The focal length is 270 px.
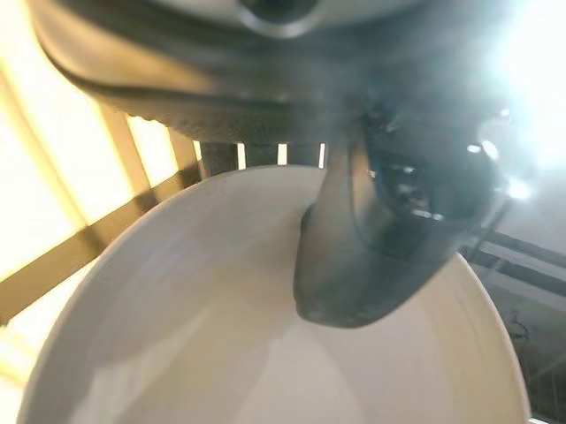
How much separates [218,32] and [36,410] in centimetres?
11.9

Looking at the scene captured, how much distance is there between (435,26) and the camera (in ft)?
0.201

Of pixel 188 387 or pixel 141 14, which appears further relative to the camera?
pixel 188 387

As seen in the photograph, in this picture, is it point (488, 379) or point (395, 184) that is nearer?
point (395, 184)

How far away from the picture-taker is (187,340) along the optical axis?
11.2cm

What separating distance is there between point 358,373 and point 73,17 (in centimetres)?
15.5

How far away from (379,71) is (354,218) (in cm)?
3.8

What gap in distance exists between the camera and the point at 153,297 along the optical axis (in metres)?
0.111

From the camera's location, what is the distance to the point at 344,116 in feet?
0.206

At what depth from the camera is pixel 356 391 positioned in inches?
4.65

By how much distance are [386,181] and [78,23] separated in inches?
3.35

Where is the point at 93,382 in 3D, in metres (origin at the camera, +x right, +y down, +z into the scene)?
(-0.075, 0.060, 0.101)

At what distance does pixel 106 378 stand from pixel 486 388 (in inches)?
6.30

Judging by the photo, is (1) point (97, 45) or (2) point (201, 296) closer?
(1) point (97, 45)

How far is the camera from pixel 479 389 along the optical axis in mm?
122

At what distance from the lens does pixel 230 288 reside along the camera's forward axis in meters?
0.114

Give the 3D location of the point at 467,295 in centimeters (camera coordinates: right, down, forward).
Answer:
(8.0, 3.4, 12.6)

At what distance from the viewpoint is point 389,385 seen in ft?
0.397

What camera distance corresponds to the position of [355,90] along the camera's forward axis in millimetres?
61

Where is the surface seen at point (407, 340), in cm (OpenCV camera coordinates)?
(5.4, 5.7, 12.9)

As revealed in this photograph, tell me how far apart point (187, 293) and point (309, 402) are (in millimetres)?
66
